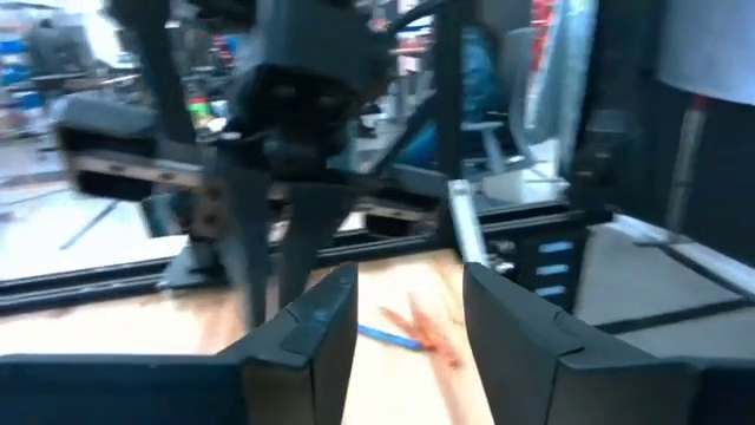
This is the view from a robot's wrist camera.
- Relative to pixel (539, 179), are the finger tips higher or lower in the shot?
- Lower.
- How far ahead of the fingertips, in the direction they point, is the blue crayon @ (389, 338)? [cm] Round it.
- 26 centimetres.
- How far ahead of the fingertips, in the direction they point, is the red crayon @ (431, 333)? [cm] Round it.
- 26 centimetres.
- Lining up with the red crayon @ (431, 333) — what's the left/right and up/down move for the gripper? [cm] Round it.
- Right: 5 centimetres / down: 22 centimetres.
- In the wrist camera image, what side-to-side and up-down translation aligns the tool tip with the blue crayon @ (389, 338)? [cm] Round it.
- Left: 0 centimetres / down: 22 centimetres.
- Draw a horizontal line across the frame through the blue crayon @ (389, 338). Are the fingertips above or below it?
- Above.
